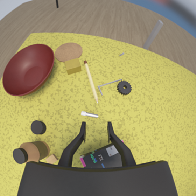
The gripper tips — how far from the pencil at <91, 81>?
Options: 36.4 centimetres | 78.6 centimetres | 16.8 centimetres
16.8 centimetres
The gripper tips — how far from the hex key at <106, 83>?
Options: 43.8 centimetres | 27.5 centimetres | 17.3 centimetres | 10.9 centimetres
17.3 centimetres
The gripper tips — how far from the gear at <125, 86>?
Options: 12.8 centimetres | 18.7 centimetres
18.7 centimetres
The gripper tips — how far from the battery at <89, 114>?
Options: 28.8 centimetres | 17.8 centimetres | 11.0 centimetres
11.0 centimetres
The gripper tips — how far from the cap at <38, 127>?
Options: 8.2 centimetres | 68.0 centimetres | 33.6 centimetres | 16.6 centimetres
16.6 centimetres
